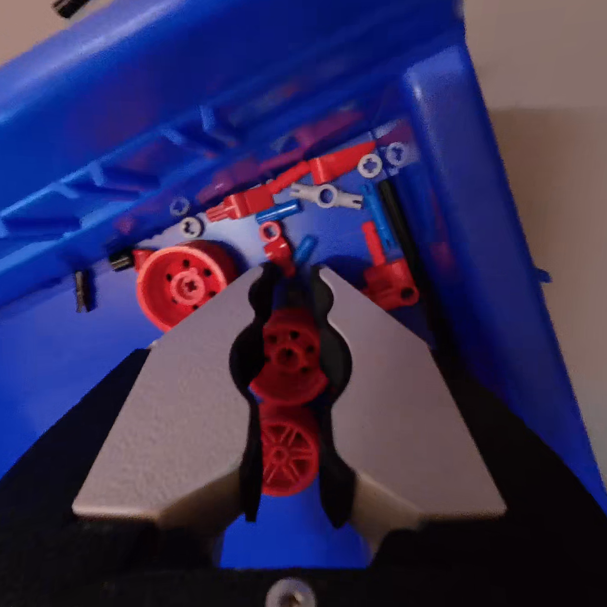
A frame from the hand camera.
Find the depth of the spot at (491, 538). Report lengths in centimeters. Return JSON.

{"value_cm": 6.1}

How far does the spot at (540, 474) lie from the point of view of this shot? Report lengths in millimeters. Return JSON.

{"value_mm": 70}

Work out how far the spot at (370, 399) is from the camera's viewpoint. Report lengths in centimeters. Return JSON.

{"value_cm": 8.4}

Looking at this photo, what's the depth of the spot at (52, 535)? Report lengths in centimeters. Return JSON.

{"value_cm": 5.9}

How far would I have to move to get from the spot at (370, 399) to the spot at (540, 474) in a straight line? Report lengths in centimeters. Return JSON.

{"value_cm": 3.1}

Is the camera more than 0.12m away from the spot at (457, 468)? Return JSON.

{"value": false}

